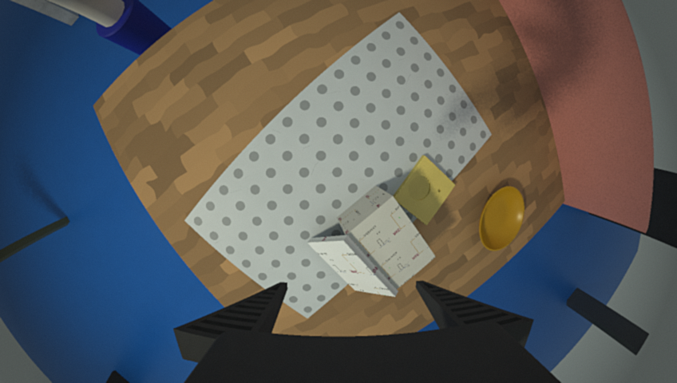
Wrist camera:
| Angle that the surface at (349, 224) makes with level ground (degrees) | 90 |
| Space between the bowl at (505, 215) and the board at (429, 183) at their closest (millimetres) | 74 |
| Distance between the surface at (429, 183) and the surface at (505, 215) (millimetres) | 215 |
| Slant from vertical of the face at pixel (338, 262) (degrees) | 35 |
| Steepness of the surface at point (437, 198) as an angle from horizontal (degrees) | 0 |
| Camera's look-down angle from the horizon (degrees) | 75 |
